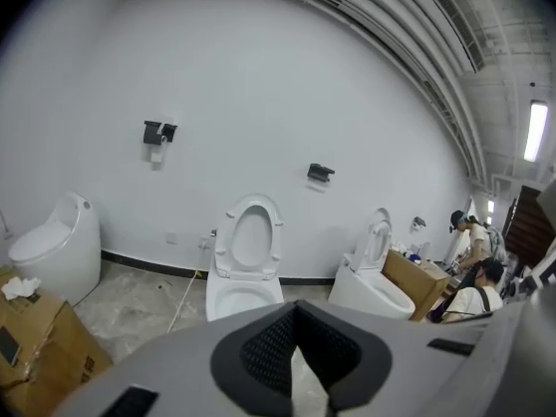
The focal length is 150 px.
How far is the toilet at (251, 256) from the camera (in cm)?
78.2
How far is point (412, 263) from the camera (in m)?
1.007
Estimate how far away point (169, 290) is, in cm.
86.4
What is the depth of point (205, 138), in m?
0.774
